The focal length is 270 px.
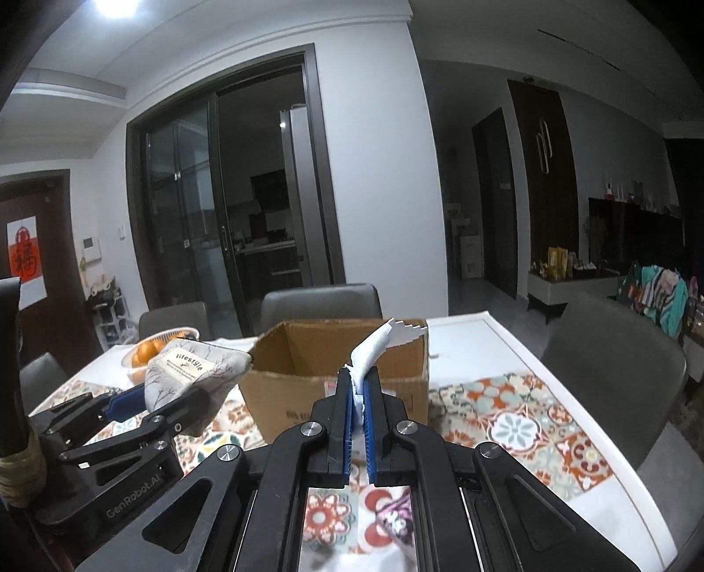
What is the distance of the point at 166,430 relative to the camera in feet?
0.32

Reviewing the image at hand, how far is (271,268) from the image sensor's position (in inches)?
136.57

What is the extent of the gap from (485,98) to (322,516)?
3533 mm

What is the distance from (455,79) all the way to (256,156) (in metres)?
2.72

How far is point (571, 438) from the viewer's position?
26.0 cm

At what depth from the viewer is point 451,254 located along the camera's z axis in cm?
342.7

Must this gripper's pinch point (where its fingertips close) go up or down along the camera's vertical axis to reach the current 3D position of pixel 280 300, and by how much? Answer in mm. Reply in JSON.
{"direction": "up", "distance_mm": 45}

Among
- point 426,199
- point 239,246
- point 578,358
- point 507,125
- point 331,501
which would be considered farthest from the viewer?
point 239,246

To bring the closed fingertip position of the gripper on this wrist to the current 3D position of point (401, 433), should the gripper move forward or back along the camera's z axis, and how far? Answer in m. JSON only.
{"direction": "back", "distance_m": 0.051}

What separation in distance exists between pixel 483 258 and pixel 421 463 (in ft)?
12.52

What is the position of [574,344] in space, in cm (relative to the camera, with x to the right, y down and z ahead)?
(45.2, 8.6, 42.2)

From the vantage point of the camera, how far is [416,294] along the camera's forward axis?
1.56 m

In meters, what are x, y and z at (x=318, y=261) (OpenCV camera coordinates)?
(-0.236, -0.263, 1.675)

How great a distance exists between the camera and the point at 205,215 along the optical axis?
5.146 ft

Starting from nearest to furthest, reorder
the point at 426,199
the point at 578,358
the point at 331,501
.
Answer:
the point at 331,501, the point at 578,358, the point at 426,199

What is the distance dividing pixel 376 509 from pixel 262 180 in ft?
12.70

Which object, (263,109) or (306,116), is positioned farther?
(263,109)

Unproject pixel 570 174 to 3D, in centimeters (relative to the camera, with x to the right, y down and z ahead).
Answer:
(212.4, -128.1, 182.8)

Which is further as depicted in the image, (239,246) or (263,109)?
(239,246)

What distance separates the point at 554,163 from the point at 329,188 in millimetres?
2206

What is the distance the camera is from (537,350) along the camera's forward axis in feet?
5.44

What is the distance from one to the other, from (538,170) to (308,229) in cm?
214.5

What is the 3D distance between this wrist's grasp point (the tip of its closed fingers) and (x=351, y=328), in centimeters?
27.5

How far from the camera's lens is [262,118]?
2.33m

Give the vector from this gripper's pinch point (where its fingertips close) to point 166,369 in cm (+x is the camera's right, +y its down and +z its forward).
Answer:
(-14.0, 1.2, 3.1)

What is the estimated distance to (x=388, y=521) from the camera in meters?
0.21

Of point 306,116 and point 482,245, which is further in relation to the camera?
point 482,245
